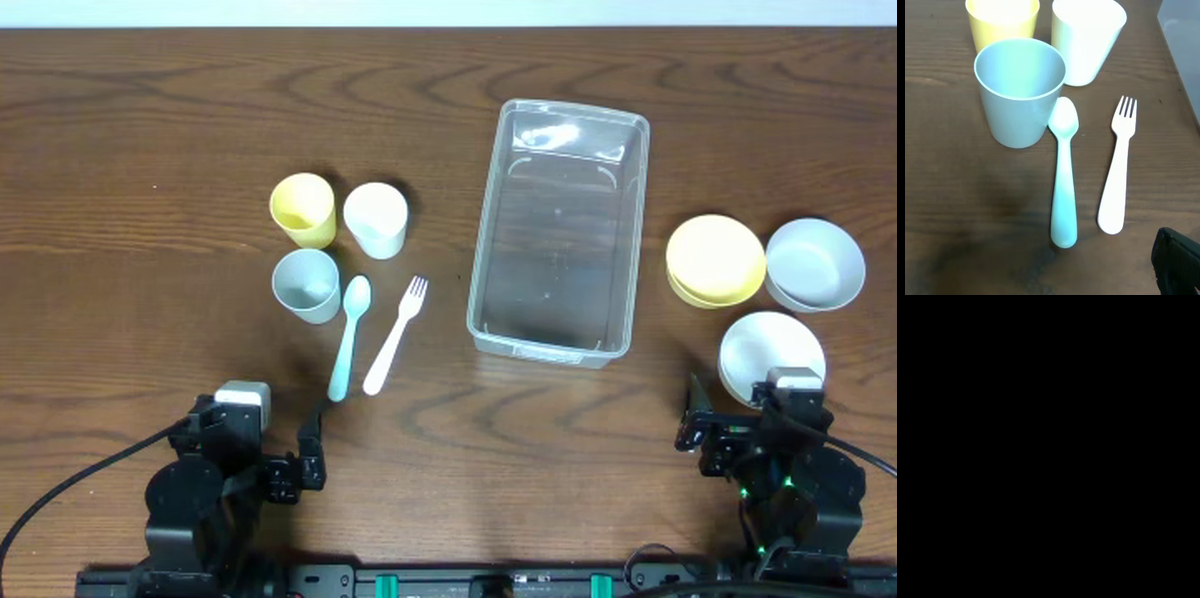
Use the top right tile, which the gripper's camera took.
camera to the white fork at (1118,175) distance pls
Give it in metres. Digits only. 0.264
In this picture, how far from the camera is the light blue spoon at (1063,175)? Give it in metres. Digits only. 0.255
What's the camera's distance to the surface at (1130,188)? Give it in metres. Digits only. 0.264
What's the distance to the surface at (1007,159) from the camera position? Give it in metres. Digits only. 0.261
